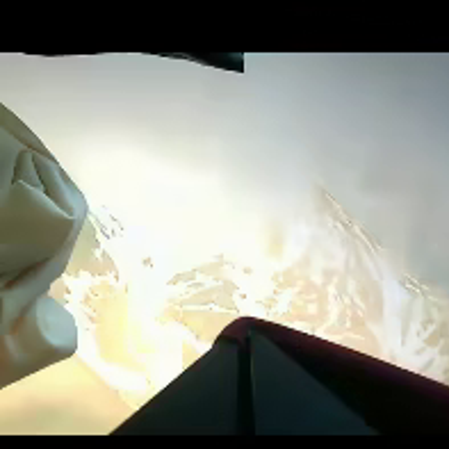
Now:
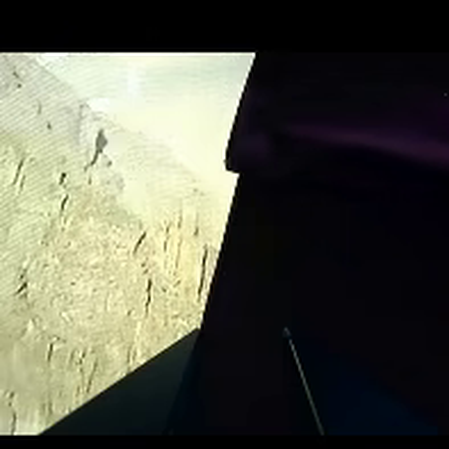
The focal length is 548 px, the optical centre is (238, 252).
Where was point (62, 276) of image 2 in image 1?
out of view
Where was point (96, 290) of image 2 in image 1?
out of view
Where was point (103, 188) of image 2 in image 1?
out of view
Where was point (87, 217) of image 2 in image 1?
out of view
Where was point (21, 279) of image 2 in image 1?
out of view
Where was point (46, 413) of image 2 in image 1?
out of view
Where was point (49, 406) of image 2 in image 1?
out of view
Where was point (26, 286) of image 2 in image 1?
out of view
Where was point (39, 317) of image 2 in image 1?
out of view
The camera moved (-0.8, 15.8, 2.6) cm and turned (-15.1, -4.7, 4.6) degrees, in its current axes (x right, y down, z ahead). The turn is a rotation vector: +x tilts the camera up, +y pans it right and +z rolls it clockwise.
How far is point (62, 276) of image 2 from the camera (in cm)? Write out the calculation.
Match in image 1: out of view, so can't triangulate
Estimated depth: about 31.5 cm
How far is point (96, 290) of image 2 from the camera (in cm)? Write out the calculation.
Match in image 1: out of view, so can't triangulate
Estimated depth: about 31.8 cm
